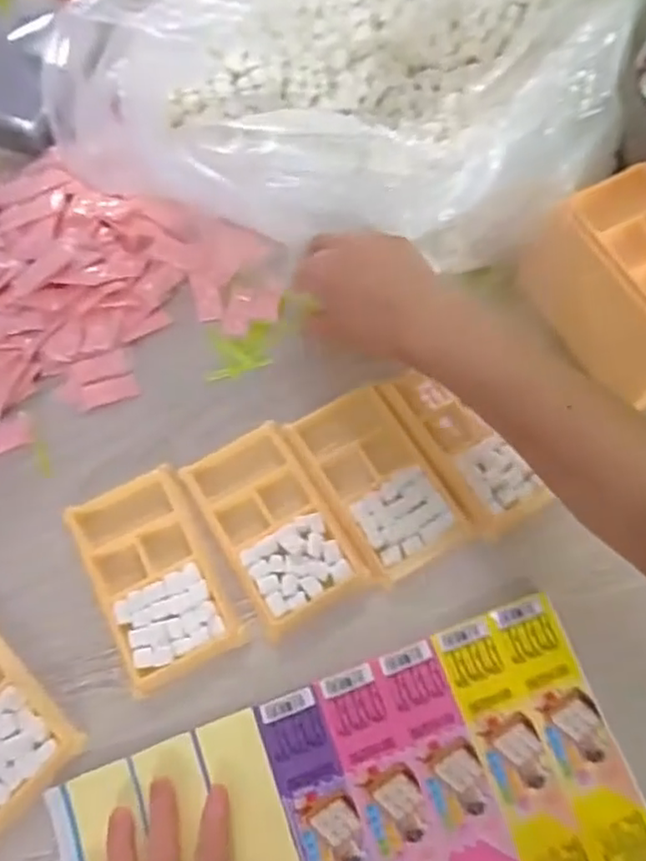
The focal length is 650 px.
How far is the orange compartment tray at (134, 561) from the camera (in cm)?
43.8
